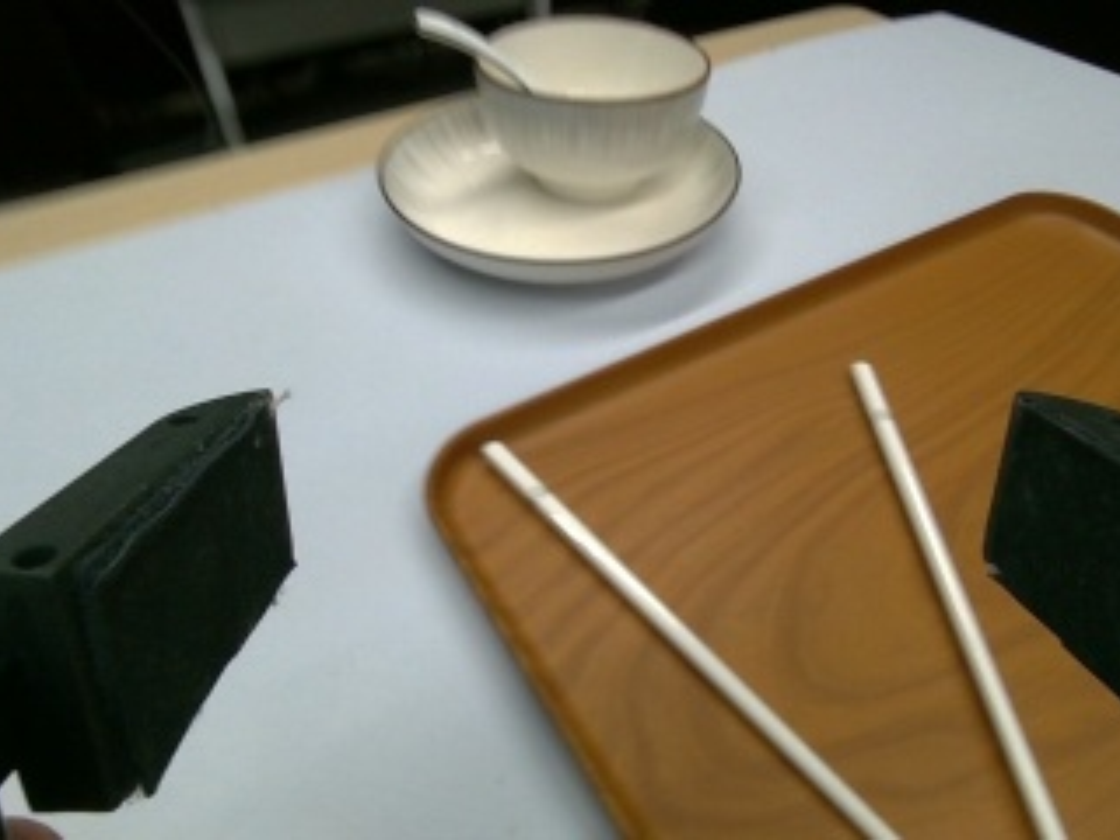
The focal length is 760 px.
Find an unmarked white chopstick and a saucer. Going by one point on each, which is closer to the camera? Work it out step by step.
Unmarked white chopstick: pixel (505, 463), depth ≈ 27.3 cm
Saucer: pixel (530, 236), depth ≈ 38.0 cm
Compare the depths: 27.3 < 38.0
Closer: unmarked white chopstick
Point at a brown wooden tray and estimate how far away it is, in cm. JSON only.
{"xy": [701, 446], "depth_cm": 28.9}
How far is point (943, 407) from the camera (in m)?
0.305
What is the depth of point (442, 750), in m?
0.212
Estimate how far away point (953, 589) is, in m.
0.244
